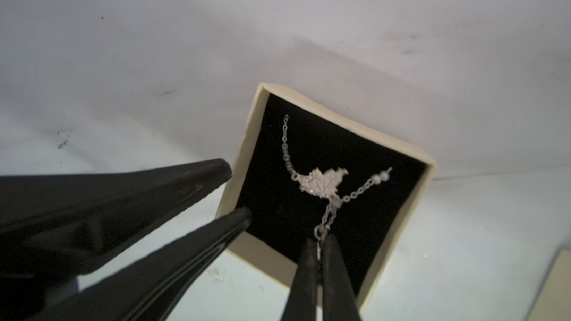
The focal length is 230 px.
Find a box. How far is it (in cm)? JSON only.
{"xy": [360, 152], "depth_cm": 13.0}
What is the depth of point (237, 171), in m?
0.133
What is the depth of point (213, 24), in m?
0.155
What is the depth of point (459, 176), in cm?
13.1
